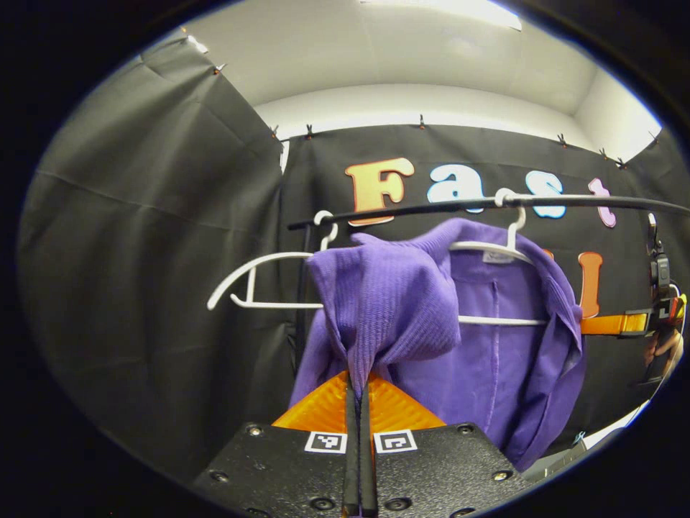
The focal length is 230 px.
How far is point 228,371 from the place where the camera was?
551mm

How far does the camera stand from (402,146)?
847 millimetres

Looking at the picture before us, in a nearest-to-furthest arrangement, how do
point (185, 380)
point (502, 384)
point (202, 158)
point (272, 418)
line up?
point (502, 384) < point (185, 380) < point (202, 158) < point (272, 418)

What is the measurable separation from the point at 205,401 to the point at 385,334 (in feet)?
2.13

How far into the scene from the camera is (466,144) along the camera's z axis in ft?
2.53

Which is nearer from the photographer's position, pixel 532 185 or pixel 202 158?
pixel 202 158

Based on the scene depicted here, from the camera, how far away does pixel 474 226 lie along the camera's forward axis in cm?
25.4

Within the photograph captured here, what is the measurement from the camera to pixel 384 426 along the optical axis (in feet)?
0.23

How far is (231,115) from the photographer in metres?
0.59

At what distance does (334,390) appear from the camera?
0.10 m

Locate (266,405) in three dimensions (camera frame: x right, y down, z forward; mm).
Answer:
(-300, 605, 647)

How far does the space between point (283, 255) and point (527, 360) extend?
0.36m

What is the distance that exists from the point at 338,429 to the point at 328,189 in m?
0.91

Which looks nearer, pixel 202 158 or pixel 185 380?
pixel 185 380

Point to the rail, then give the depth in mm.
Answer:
[475,205], 268 mm

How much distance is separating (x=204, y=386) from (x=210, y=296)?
29.3cm

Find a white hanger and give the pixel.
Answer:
(511, 248)

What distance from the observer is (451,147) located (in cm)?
78.6

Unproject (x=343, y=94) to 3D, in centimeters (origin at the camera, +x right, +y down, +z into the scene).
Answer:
(-4.9, -175.3, 163.7)

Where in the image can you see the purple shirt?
[403, 309]
